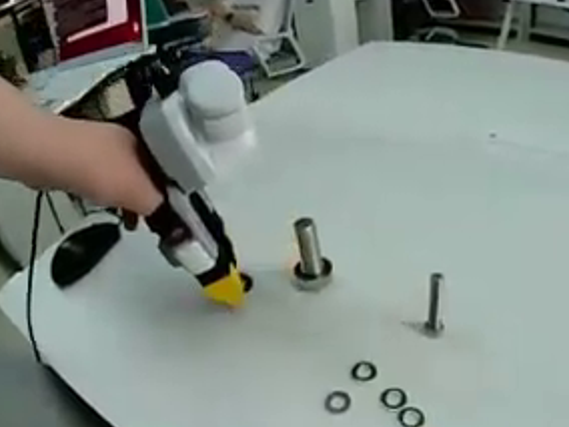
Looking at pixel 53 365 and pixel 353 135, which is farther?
pixel 353 135

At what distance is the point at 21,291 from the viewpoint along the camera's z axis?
48.1cm

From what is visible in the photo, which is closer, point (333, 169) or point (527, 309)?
point (527, 309)

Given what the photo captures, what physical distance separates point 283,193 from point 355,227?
0.123m

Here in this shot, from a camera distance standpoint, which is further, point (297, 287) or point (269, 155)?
point (269, 155)

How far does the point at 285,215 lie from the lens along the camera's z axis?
493 mm

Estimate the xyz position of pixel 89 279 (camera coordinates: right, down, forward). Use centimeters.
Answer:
(-23.7, 7.4, 46.9)

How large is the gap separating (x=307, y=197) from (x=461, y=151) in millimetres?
228

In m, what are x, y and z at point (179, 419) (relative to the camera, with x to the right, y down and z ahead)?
(-0.084, 0.156, 0.291)

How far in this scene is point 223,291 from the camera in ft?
1.162

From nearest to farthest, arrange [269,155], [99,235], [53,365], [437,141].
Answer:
[53,365] < [99,235] < [437,141] < [269,155]

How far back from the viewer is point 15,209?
1.789 metres

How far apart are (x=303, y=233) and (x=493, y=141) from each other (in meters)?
0.374

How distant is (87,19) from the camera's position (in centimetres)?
73.7

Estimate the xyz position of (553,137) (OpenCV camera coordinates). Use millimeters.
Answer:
(409, -129, 550)

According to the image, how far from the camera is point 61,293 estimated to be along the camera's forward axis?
0.456 metres

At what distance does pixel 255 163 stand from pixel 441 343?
0.401m

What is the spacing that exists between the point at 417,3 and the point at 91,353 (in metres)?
4.772

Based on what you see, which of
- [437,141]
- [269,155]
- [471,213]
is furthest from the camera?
[269,155]

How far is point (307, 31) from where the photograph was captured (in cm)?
354.1

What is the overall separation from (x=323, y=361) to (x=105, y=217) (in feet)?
1.373

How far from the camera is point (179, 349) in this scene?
0.353 meters

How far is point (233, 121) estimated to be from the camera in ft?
0.885
